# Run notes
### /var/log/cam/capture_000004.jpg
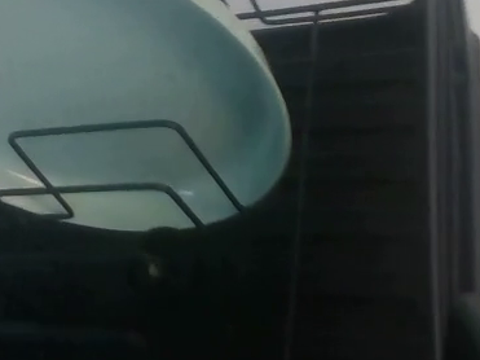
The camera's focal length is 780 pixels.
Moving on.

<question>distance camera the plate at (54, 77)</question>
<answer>12.9 in or so.</answer>
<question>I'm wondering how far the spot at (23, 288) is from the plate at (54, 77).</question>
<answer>4.9 in</answer>
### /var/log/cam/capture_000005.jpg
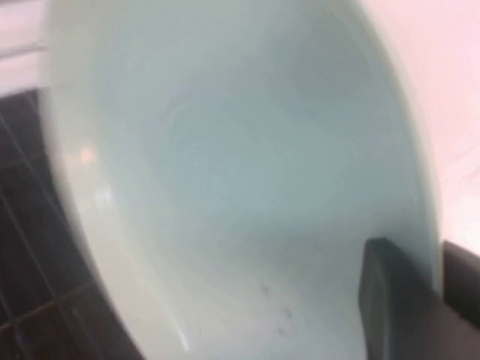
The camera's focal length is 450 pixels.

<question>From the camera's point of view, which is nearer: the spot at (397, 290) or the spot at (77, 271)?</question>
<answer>I'd say the spot at (397, 290).</answer>
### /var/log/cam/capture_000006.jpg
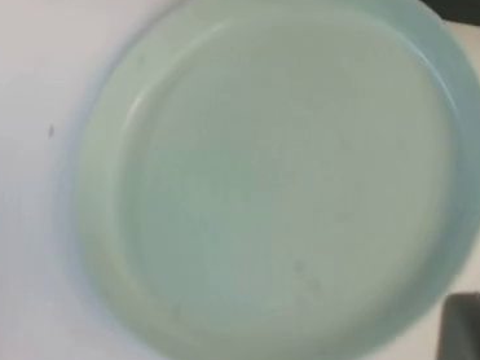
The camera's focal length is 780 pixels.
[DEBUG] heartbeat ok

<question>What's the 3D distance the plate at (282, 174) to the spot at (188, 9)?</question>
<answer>The distance is about 3.9 in.</answer>
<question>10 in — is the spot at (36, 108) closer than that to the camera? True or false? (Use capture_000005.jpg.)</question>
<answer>false</answer>
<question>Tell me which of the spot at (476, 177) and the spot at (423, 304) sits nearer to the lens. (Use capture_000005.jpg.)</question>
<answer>The spot at (423, 304) is closest.</answer>
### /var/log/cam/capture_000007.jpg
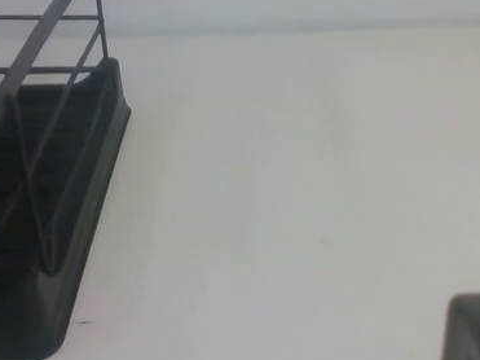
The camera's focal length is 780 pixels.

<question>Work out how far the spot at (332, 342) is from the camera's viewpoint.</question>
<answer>14.8 in or so.</answer>
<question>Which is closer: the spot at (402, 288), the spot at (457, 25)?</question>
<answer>That would be the spot at (402, 288).</answer>
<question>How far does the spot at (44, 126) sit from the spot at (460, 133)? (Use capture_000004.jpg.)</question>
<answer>approx 7.6 in</answer>
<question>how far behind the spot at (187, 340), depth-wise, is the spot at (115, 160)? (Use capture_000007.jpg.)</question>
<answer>I'd say 6.5 in.</answer>
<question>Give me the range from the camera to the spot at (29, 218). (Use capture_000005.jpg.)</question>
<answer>Roughly 14.9 in from the viewpoint.</answer>
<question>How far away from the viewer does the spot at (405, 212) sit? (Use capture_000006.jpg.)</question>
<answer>Close to 13.1 in.</answer>
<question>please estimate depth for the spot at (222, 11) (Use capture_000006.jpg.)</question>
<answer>Looks like 15.2 in.</answer>
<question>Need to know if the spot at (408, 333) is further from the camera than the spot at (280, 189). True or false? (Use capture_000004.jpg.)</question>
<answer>false</answer>
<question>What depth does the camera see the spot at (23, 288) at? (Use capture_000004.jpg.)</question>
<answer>I'd estimate 15.6 in.</answer>
